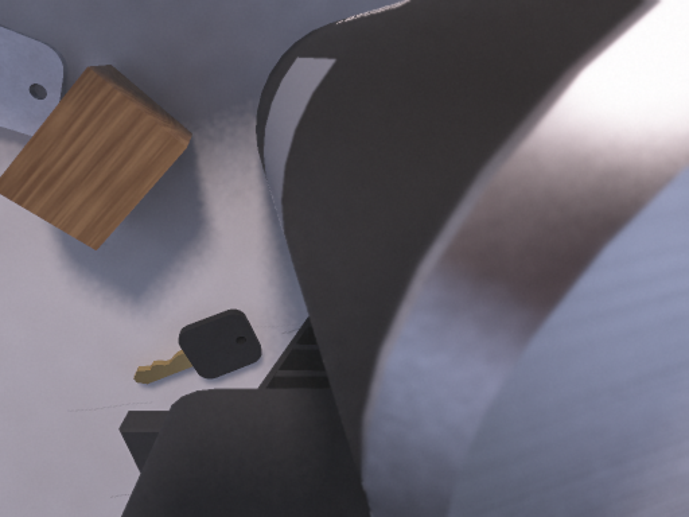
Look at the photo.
1. How far away from the viewer does point (x=241, y=380) sit, in centimetres? Number only.
17
2. Which of the key at (x=209, y=349) and the block at (x=94, y=156) is the camera farther from?
key
3. Tell me how far into the scene the can at (x=495, y=249) sits, measured from the camera. Give it in centimetres. Number only.
2
4. Could you estimate how far point (x=306, y=488) is from the camera, in centimetres? Number only.
7
5. how far the key at (x=209, y=349) from the block at (x=94, y=156)
Give it in centimetres. Number only.
8
6. Estimate how far from the lens point (x=172, y=317) is. Give it in centimetres. Number only.
15
7. How much deeper does point (x=210, y=6) sit in the image than point (x=627, y=186), in centimetres? Number only.
9
